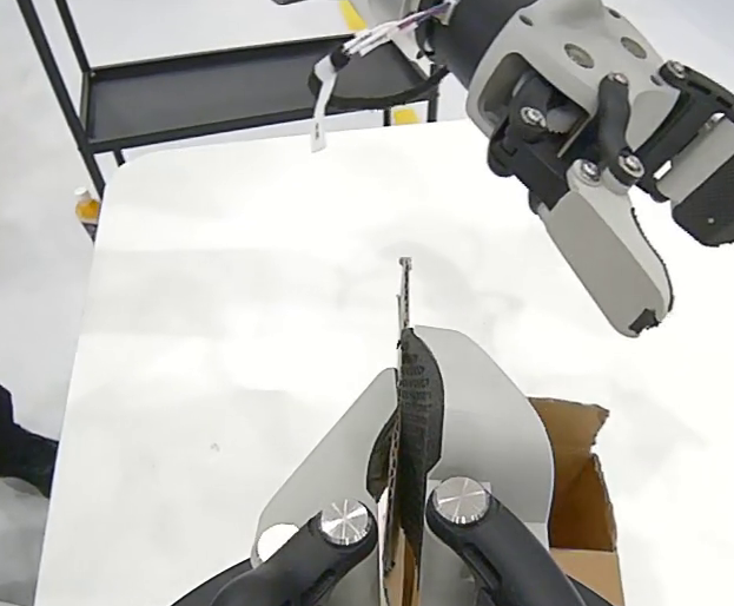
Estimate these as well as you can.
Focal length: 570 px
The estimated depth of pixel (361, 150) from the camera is 21.3 inches.
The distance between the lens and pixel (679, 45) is 92.5 inches.
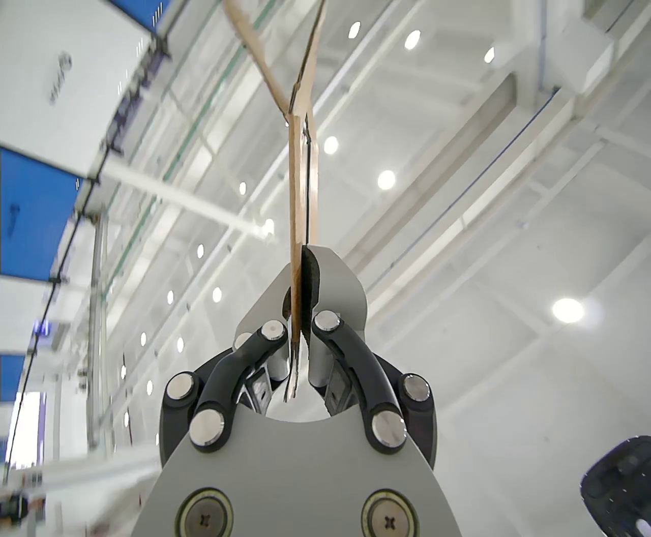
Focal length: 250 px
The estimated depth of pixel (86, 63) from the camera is 67.6 inches.
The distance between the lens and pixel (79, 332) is 229.1 inches.
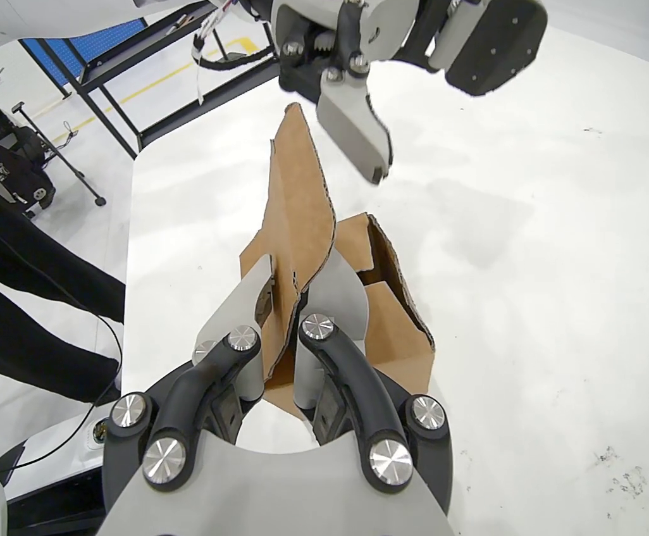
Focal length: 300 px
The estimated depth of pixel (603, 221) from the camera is 8.8 inches.
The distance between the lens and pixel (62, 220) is 65.4 inches.
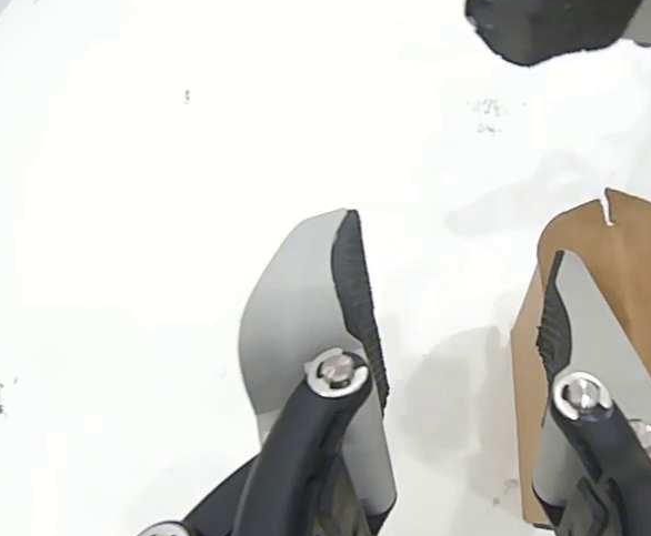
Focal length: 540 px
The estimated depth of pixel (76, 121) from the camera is 12.8 inches.
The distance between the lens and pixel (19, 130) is 13.0 inches.
